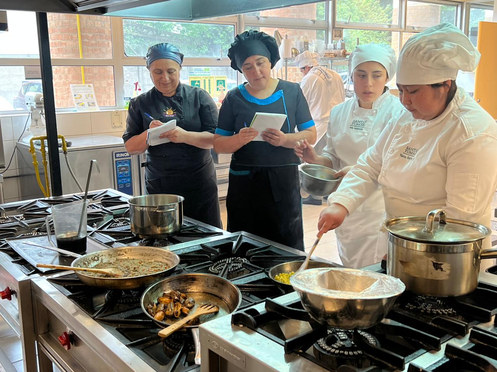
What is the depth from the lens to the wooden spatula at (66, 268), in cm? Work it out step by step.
Edges: (37, 263), (119, 274)
True span parallel to the image plane ≈ 23.7 cm
Span in the image = √((119 − 37)² + (274 − 263)²) = 83 px
Focal length ≈ 480 px
Depth = focal length × true span ÷ span in the image = 480 × 23.7 ÷ 83 = 137.1 cm
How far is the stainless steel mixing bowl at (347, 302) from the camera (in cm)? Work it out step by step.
Edges: (290, 278), (404, 291)
True span parallel to the image plane ≈ 20.1 cm
Span in the image = √((404 − 290)² + (291 − 278)²) = 115 px
Depth = focal length × true span ÷ span in the image = 480 × 20.1 ÷ 115 = 83.9 cm
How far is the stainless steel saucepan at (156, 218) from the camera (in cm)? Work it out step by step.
Edges: (129, 216), (183, 216)
True span parallel to the image plane ≈ 19.7 cm
Span in the image = 183 − 129 = 54 px
Depth = focal length × true span ÷ span in the image = 480 × 19.7 ÷ 54 = 175.1 cm
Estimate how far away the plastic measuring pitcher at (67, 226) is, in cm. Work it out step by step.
Edges: (80, 200), (80, 253)
True span parallel to the image plane ≈ 19.6 cm
Span in the image = 253 − 200 = 53 px
Depth = focal length × true span ÷ span in the image = 480 × 19.6 ÷ 53 = 177.5 cm
